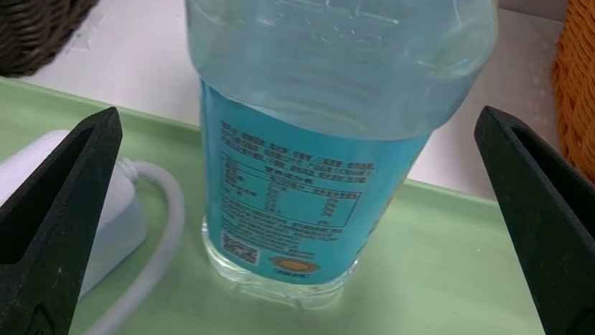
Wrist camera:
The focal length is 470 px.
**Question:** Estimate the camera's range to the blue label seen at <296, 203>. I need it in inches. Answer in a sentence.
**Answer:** From the lens, the blue label seen at <296, 203> is about 4.5 in away.

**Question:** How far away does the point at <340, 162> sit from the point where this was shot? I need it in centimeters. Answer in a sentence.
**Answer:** From where the picture was taken, the point at <340, 162> is about 9.8 cm away.

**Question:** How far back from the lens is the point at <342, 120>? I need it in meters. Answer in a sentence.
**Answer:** In this image, the depth of the point at <342, 120> is roughly 0.091 m.

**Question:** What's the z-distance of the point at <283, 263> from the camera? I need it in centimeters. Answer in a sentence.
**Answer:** In this image, the depth of the point at <283, 263> is roughly 14.7 cm.

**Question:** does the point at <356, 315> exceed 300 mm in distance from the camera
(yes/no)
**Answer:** no

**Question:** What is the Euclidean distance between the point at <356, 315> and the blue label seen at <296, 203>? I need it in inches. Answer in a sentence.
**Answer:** The direct distance between the point at <356, 315> and the blue label seen at <296, 203> works out to 3.4 in.

